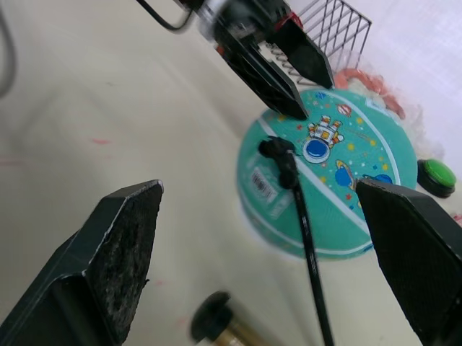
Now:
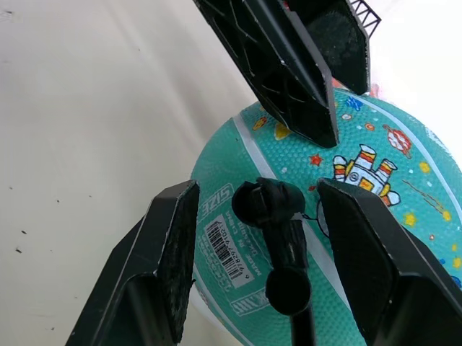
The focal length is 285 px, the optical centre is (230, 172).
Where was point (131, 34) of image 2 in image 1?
[184, 76]
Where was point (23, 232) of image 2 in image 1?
hidden
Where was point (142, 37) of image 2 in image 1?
[192, 76]
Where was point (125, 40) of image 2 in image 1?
[181, 81]
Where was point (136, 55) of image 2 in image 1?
[191, 90]
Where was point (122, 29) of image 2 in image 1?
[177, 74]
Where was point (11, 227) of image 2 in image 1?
hidden
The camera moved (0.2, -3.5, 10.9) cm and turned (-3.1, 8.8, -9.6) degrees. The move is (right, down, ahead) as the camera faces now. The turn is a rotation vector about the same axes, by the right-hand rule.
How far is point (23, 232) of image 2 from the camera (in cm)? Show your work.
In image 1: hidden, so can't triangulate
Depth ~ 16.5 cm
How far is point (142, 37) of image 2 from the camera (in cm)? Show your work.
In image 1: (192, 76)
Lens distortion: small
Without the rotation = (192, 76) rotated by (3.1, -8.8, 9.6) degrees = (164, 46)
Disparity in x = 164 - 142 = 22 px
Pixels from centre = 164 - 230 = -66 px
Depth = (focal length * move right - pixels from centre * move ahead) / disparity = (285 * 0.2 - (-66) * 10.9) / 22 = (57 - (-719.4)) / 22 = 776.4 / 22 = 35.3 cm
